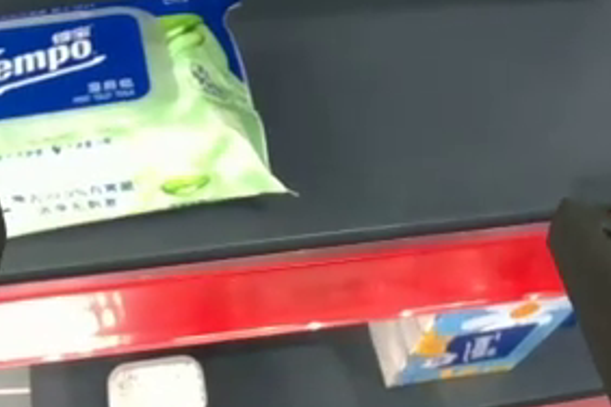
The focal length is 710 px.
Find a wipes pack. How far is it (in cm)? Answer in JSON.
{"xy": [72, 109], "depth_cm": 29.2}
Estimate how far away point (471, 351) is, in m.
0.668
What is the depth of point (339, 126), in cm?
36.5
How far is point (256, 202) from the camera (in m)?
0.342
